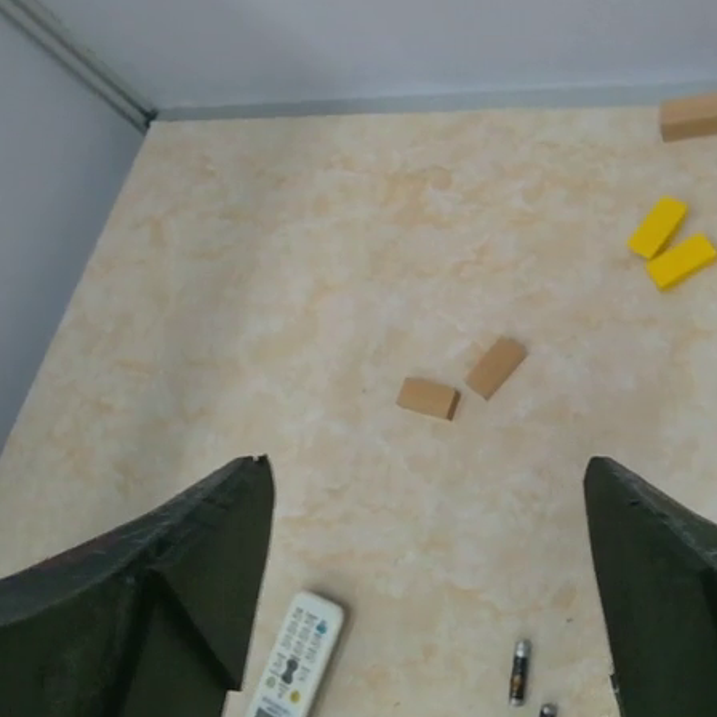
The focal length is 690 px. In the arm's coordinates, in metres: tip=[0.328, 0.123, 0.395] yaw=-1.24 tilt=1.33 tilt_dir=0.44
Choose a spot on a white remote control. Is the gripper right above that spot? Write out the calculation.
White remote control: at (312, 624)
Spot straight below the gripper: (648, 625)
Offset right in the picture ≈ -0.254 m
Offset up in the picture ≈ 0.007 m
Picture right, in the arm's axes = (cos(yaw), sin(yaw)) = (cos(-1.24), sin(-1.24)) = (0.325, -0.946)
Picture up, in the arm's axes = (-sin(yaw), cos(yaw)) = (0.946, 0.325)
Move = offset right × picture right + offset up × picture up = -0.254 × (0.325, -0.946) + 0.007 × (0.946, 0.325) = (-0.076, 0.243) m
Goal = tip + move = (0.328, 0.123) + (-0.076, 0.243) = (0.252, 0.366) m
Length of the move = √((-0.076)² + 0.243²) = 0.255 m
Lined up (within 0.02 m)? 0.255 ≥ 0.02, so no
